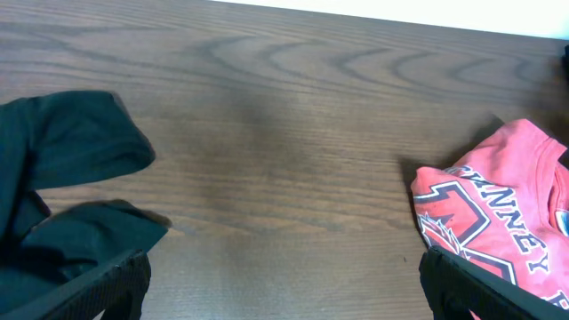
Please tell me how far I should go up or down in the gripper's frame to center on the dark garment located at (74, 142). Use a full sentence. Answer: For the arm to point straight at the dark garment located at (74, 142), its up/down shift in the end effector's frame is 4.5 cm down.
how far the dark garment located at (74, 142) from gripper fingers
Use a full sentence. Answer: The distance from the fingertips to the dark garment located at (74, 142) is 31.3 cm.
